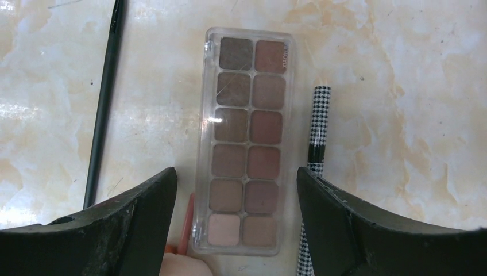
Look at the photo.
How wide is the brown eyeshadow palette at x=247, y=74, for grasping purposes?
~5.5 cm

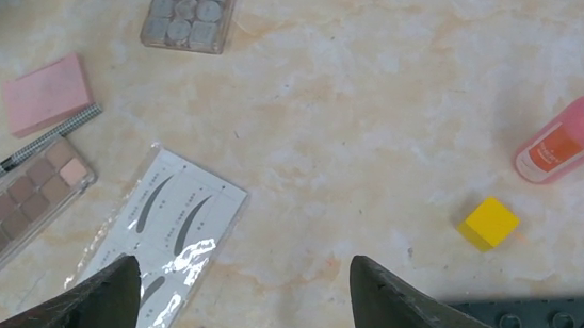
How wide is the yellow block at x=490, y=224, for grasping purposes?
~3.2 cm

